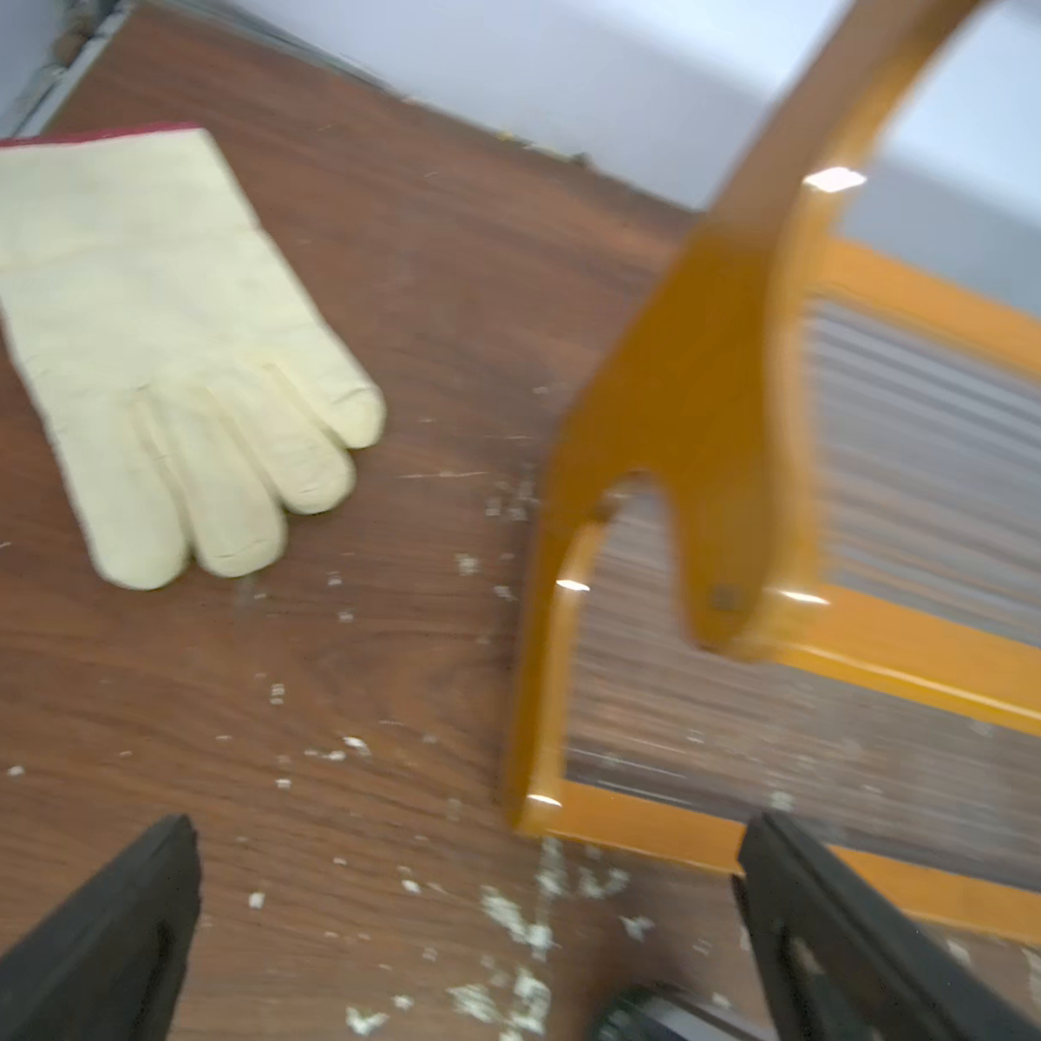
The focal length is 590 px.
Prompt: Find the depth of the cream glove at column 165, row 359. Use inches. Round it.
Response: Roughly 11 in.

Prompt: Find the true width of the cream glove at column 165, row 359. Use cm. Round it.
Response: Roughly 14 cm.

